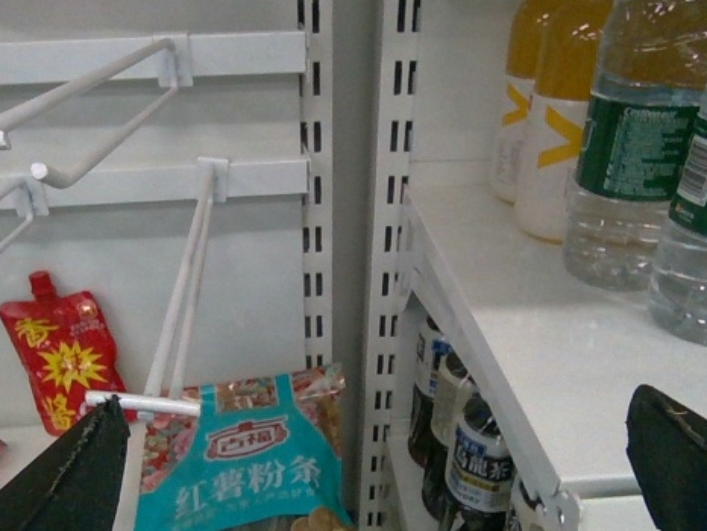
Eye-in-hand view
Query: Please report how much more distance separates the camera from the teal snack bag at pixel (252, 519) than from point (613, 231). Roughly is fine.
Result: approx. 0.08 m
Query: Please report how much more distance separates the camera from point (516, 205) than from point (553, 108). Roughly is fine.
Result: approx. 0.06 m
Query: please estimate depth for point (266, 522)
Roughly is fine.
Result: approx. 0.45 m
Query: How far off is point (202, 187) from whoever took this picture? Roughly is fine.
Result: approx. 0.48 m
